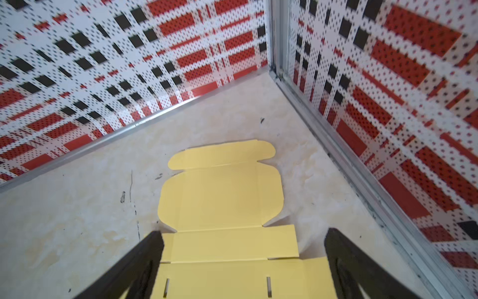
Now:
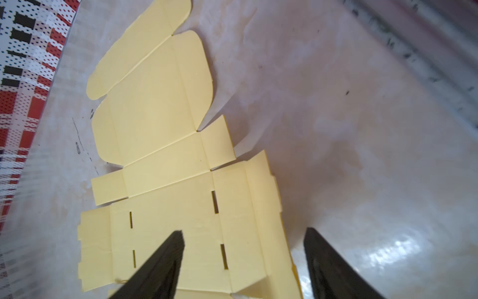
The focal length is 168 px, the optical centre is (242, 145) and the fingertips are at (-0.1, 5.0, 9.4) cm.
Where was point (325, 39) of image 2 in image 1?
[348, 205]
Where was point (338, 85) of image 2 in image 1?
[355, 231]
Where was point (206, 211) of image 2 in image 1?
[259, 293]
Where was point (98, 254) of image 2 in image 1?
out of view
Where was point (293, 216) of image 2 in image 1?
out of view
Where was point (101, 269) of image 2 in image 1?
out of view
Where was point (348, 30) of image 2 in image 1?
[359, 207]
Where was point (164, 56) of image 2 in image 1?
[248, 169]
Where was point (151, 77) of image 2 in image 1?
[233, 177]
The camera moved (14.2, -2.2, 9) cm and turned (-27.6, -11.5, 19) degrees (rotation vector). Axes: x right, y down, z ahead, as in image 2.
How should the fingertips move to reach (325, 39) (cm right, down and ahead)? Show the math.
Same point in image 1: (348, 205)
Lens distortion: small
Corrected for the turn = (348, 205) rotated by (27.6, 11.5, -19) degrees = (405, 75)
Parallax in x = 405 − 325 = 80 px
Pixels from centre = 405 − 242 = 163 px
Depth = (focal length × move right − pixels from centre × move ahead) / parallax = (168 × 14.2 − 163 × 9) / 80 = (2385.6 − 1467) / 80 = 918.6 / 80 = 11.5 cm
Right of the camera ≈ 5.7 cm
Down from the camera ≈ -6.8 cm
Offset = (right, down, depth) − fingertips = (5.7, -6.8, 11.5) − (-0.1, 5.0, 9.4) = (5.8, -11.8, 2.1) cm
Between the fingers? no
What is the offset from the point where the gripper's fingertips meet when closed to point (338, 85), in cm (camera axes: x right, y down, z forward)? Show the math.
Same point in image 1: (355, 231)
Lens distortion: small
Corrected for the turn = (355, 231) rotated by (27.6, 11.5, -19) degrees = (412, 101)
Parallax in x = 412 − 338 = 74 px
Pixels from centre = 412 − 242 = 170 px
Depth = (focal length × move right − pixels from centre × move ahead) / parallax = (168 × 14.2 − 170 × 9) / 74 = (2385.6 − 1530) / 74 = 855.6 / 74 = 11.6 cm
Right of the camera ≈ 6.6 cm
Down from the camera ≈ -3.9 cm
Offset = (right, down, depth) − fingertips = (6.6, -3.9, 11.6) − (-0.1, 5.0, 9.4) = (6.7, -8.9, 2.2) cm
Between the fingers? no
